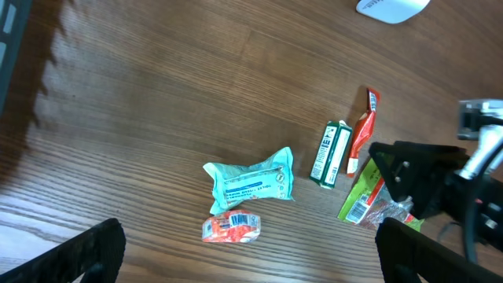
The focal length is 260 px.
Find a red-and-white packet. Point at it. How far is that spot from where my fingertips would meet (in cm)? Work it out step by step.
Where the fingertips would meet: at (250, 232), depth ≈ 9.5 cm
Red-and-white packet: at (364, 129), depth ≈ 39.9 cm
Ahead = object depth - fingertip depth = 39.9 - 9.5 = 30.4 cm
Right of the fingertips ≈ 17.6 cm
Down from the fingertips ≈ -5.4 cm
Straight-line distance = √(ahead² + right² + down²) = √(30.4² + 17.6² + (-5.4)²) = 35.5 cm
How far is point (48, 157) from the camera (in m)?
0.305
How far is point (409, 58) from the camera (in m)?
0.434
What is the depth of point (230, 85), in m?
0.355
